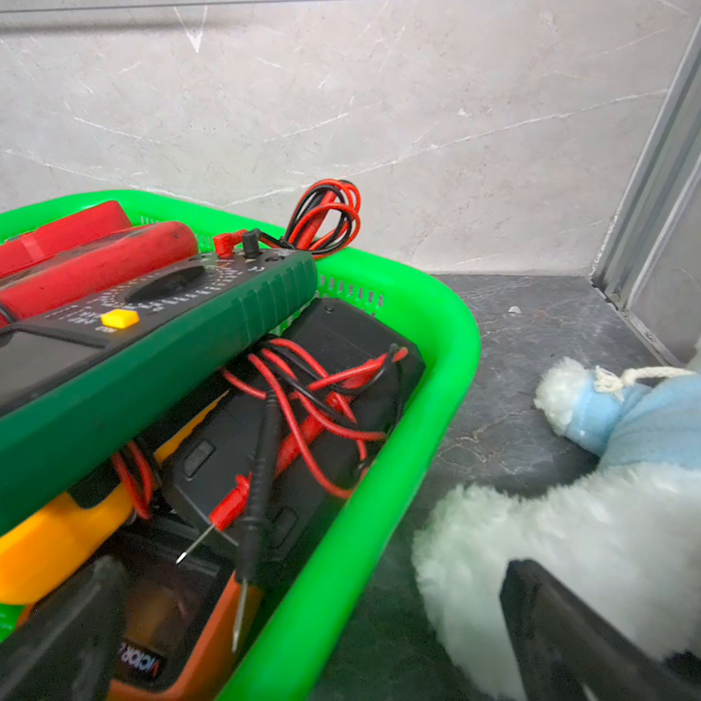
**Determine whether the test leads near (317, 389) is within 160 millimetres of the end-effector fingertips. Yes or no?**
Yes.

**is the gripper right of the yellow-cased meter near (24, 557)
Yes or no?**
Yes.

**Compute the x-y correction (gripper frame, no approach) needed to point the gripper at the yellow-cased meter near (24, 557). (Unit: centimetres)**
Left: 9.4 centimetres, down: 2.1 centimetres.

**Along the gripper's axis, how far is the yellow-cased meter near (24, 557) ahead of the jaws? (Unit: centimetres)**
1.9 centimetres.

